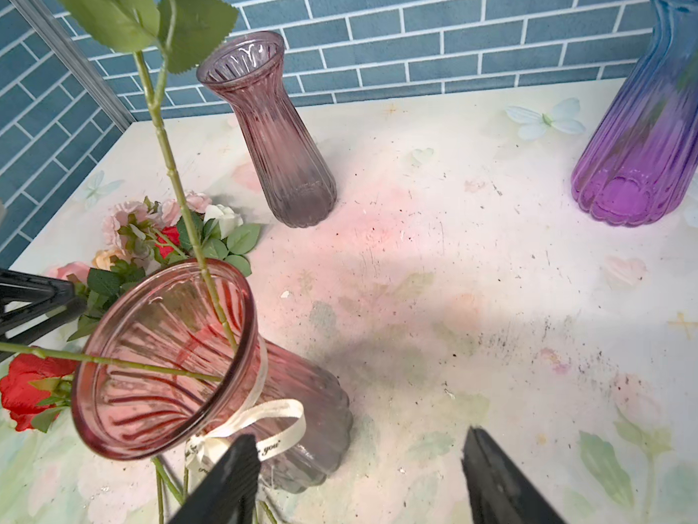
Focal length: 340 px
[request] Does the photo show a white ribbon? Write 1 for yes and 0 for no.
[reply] 1
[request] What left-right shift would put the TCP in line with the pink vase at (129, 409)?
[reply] In the left-right direction, the pink vase at (129, 409) is displaced from the claw by 11.7 centimeters left.
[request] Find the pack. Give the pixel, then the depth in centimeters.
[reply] I can't see the pack here.
